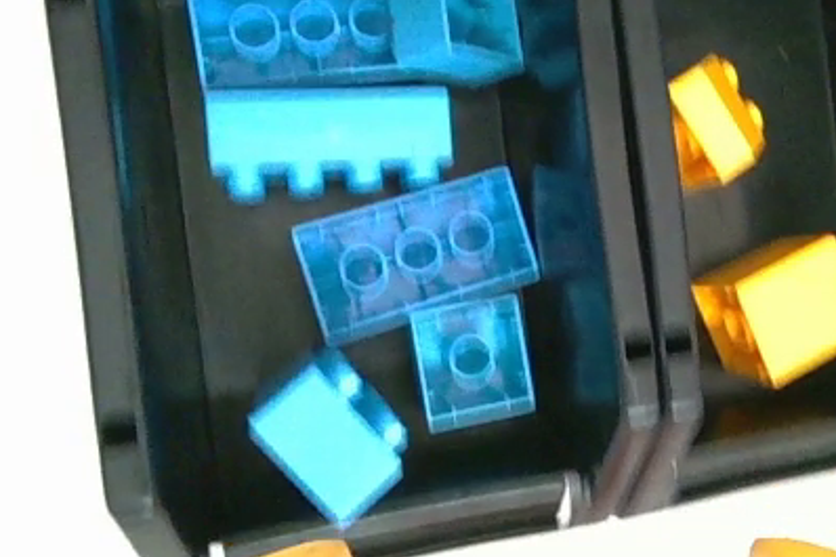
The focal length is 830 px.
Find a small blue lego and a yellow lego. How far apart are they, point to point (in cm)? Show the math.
Small blue lego: at (473, 362), depth: about 24.0 cm
Yellow lego: at (784, 310), depth: about 25.3 cm
Difference across the image: about 9.5 cm
Depth difference = 25.3 - 24.0 = 1.3 cm
Total distance = sqrt(difference across the image^2 + depth difference^2) = sqrt(9.5^2 + 1.3^2) = 9.6 cm
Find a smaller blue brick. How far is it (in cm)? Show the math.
Location: (328, 429)
Opposite edges: (286, 385), (384, 492)
Apparent size = sqrt((384 - 286)^2 + (492 - 385)^2) = 145 px
True size: about 3.3 cm
Distance from the camera = focal length * true size / apparent size = 830 * 3.3 / 145 = 18.9 cm
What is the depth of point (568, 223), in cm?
21.5
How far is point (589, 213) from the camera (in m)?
0.200
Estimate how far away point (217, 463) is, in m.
0.238
